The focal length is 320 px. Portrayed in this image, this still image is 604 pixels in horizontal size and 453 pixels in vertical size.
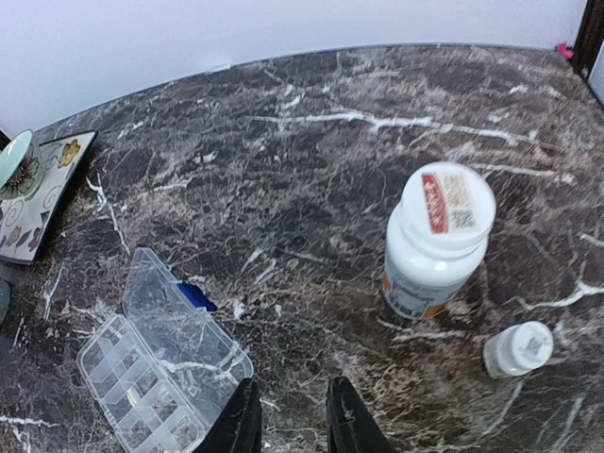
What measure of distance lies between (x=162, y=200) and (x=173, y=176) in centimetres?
3.1

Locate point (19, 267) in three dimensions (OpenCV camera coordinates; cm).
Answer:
(-36.6, 5.4, 32.2)

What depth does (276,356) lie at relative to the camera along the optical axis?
208 millimetres

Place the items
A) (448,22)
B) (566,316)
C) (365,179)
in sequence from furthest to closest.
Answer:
(448,22) > (365,179) > (566,316)

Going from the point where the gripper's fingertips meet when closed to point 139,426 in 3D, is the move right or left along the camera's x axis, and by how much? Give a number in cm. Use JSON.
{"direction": "left", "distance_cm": 12.0}

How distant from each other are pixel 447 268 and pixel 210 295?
0.18m

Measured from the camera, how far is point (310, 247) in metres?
0.24

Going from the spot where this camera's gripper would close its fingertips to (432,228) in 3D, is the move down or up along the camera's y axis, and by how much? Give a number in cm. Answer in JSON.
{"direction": "up", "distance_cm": 5.1}

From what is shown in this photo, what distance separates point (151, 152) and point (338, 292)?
0.27 meters

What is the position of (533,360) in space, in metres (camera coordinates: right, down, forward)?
(0.122, 0.068, 0.124)

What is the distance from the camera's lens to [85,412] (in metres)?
0.21

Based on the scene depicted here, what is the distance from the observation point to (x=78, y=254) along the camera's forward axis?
301 mm

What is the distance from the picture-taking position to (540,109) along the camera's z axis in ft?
0.84

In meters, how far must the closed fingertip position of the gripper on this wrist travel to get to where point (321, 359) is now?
0.11

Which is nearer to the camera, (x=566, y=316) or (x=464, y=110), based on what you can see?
(x=566, y=316)

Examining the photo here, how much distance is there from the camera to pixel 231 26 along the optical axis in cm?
37.6

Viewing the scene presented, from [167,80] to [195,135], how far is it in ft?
0.65

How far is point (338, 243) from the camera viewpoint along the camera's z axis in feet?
0.79

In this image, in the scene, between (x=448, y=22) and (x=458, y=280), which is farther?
(x=448, y=22)

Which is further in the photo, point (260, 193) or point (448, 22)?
point (448, 22)

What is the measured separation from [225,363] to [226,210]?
0.427 feet

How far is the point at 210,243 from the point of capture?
0.27m

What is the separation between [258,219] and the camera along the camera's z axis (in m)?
0.27

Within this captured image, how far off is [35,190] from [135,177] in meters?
0.21

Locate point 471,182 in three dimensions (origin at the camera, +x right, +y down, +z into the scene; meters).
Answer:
(0.074, -0.019, 0.121)

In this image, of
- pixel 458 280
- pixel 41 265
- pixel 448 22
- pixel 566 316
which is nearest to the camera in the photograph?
pixel 458 280

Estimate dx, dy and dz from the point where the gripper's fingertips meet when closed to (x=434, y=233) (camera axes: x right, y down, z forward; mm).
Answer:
(52, -50, 20)
